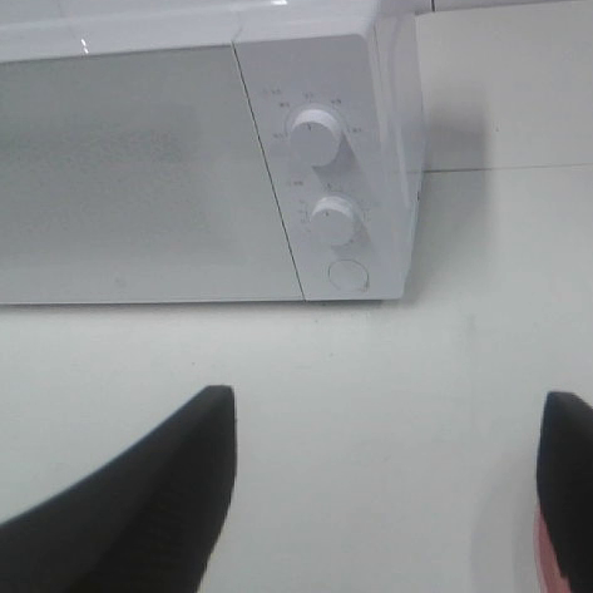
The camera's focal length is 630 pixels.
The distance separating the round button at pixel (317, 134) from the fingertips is 34.3 centimeters.
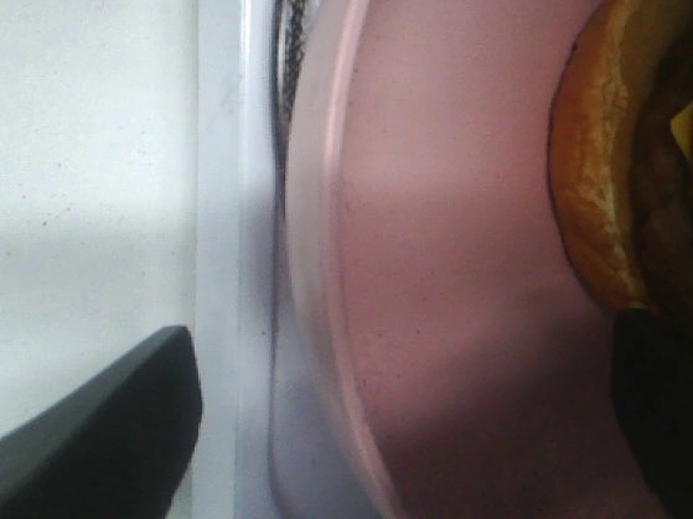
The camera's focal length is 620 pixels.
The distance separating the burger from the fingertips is 7.8 centimeters.
